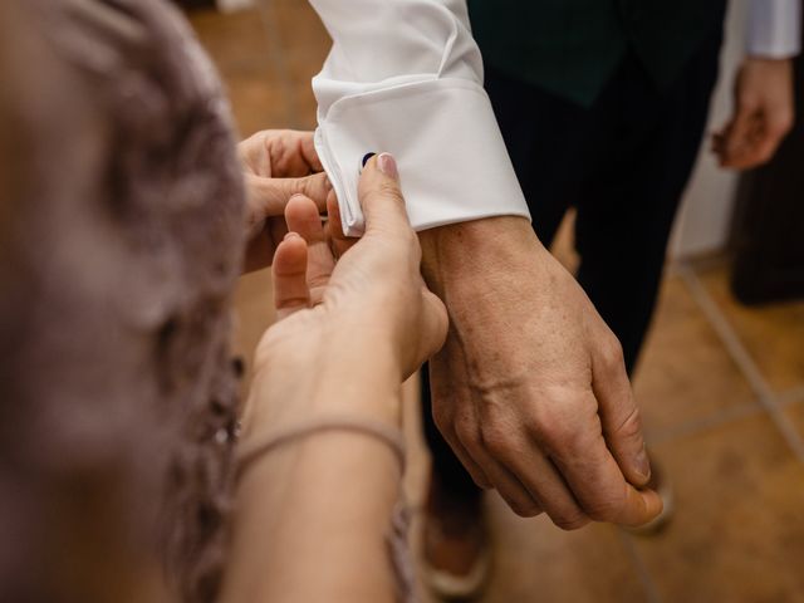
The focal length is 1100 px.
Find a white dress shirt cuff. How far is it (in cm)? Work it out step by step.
Pixel: (421, 151)
Endpoints: (320, 126), (514, 176)
Size in the image = √((514 − 320)² + (176 − 126)²) = 200 px
Actual size ≈ 11.0 cm
Distance from the camera = focal length × actual size / size in the image = 1100 × 11.0 / 200 = 60.5 cm
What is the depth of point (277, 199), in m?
0.64
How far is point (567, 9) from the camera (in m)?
0.66
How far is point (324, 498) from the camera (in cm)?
43.5
